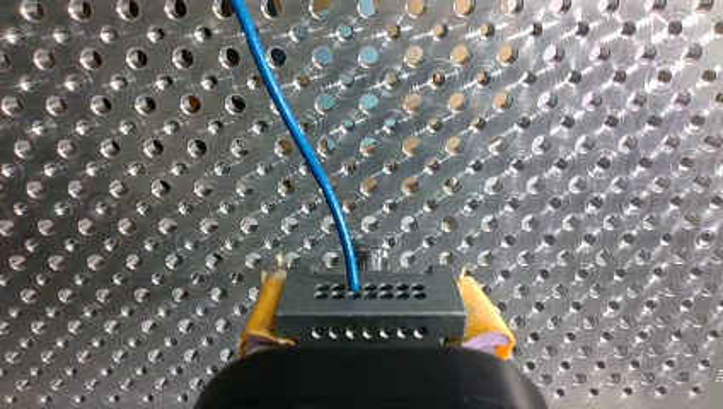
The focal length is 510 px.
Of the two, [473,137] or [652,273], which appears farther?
[652,273]

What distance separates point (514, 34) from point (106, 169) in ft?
0.642

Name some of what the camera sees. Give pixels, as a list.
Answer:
- small grey connector (370, 305)
- blue cable (316, 161)

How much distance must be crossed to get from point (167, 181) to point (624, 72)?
0.706 feet

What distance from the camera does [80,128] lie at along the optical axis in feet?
0.779

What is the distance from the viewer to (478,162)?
24.6cm

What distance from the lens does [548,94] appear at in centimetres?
23.1

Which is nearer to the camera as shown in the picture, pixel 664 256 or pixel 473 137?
pixel 473 137

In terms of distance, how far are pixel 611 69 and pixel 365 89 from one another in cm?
10.8

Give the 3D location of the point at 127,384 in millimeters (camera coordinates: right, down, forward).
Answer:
(-138, 97, 302)

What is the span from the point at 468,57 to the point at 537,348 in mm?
165

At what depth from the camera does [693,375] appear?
0.298 metres

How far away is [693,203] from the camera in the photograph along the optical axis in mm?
253

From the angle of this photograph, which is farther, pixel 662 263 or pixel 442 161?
pixel 662 263

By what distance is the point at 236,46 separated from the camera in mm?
222

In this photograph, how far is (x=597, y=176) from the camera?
247 mm

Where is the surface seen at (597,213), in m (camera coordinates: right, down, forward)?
(0.116, -0.002, 0.255)

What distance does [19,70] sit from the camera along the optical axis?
225 mm
